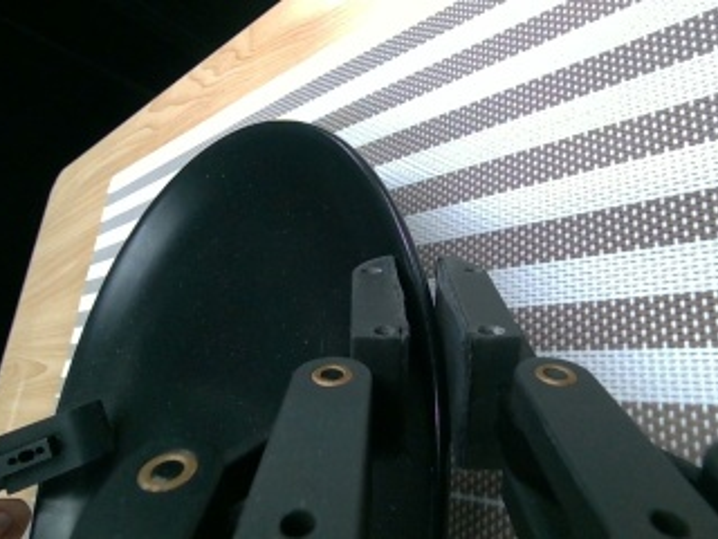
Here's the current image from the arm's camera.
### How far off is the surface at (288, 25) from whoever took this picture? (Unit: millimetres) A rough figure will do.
I'd estimate 248 millimetres.

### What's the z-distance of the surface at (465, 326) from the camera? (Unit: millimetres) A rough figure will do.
Its depth is about 77 millimetres.

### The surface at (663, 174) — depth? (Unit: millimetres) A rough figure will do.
I'd say 109 millimetres.

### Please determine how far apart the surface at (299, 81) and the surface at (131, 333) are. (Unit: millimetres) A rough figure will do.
That's roughly 135 millimetres.

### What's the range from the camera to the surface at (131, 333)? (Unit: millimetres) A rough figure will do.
Close to 211 millimetres.

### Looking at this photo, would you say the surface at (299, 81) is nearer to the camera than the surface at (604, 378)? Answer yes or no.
no

